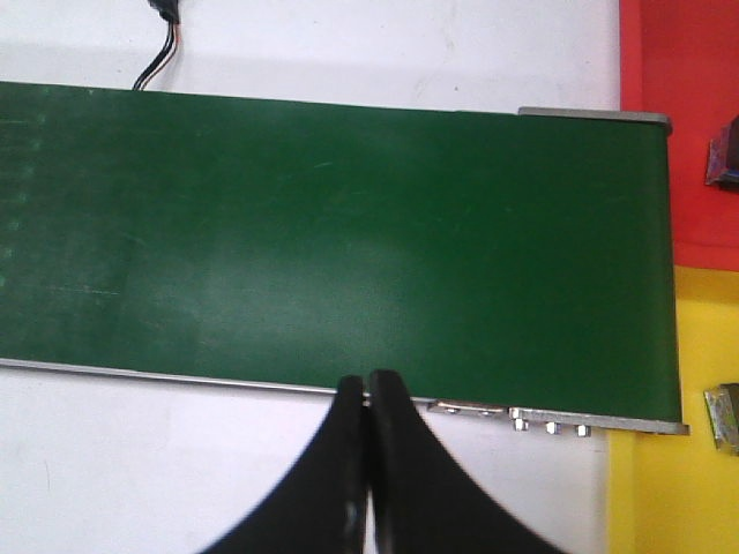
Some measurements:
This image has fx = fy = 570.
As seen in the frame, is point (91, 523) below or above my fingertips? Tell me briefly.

Point (91, 523) appears below the fingertips in the frame.

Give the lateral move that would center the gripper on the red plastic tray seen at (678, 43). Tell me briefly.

20.4 cm to the right, approximately.

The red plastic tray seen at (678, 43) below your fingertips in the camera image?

No.

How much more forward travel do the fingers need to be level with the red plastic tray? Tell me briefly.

31.5 cm in the pointing direction.

